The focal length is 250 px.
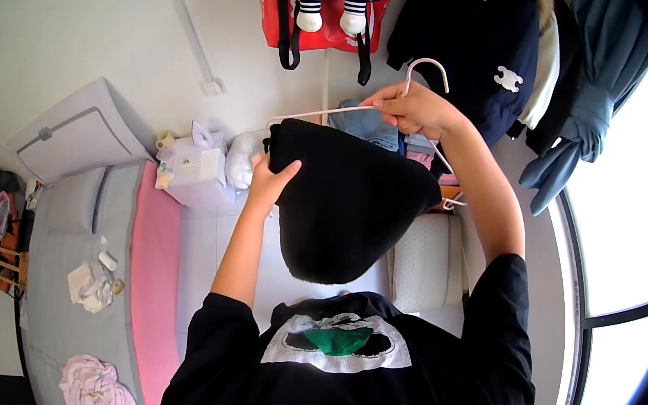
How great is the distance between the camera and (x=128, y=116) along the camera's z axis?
99.9cm

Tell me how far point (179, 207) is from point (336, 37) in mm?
1406

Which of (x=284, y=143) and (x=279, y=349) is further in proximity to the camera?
(x=284, y=143)

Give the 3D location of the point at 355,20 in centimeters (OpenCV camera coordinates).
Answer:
(7.8, -40.0, 44.7)

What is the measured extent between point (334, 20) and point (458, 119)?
1.362 ft

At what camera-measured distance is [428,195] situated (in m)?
0.419

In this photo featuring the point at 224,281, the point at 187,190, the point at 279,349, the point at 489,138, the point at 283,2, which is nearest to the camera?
the point at 279,349

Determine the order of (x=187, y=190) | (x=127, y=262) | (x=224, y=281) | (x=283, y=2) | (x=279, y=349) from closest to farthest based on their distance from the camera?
(x=279, y=349) < (x=224, y=281) < (x=283, y=2) < (x=127, y=262) < (x=187, y=190)

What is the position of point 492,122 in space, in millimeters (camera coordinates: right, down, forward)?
(414, -188, 488)

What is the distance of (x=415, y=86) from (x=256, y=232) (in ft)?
1.088

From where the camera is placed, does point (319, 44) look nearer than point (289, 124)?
No

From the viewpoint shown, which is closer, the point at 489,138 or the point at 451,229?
the point at 489,138

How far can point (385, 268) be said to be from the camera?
4.764 ft

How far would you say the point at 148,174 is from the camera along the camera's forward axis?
1168mm

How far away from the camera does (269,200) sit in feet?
1.331

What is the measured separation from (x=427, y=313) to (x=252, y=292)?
124.7 centimetres

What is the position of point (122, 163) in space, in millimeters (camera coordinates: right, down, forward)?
(-1245, -237, 1180)

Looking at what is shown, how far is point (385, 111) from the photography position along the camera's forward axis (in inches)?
12.40

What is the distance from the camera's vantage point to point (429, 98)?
11.02 inches

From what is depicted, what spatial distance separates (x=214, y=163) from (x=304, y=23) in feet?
3.248

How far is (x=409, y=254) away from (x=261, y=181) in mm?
1155

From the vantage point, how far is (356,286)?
1.454m

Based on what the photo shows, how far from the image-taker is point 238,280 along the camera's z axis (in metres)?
0.386
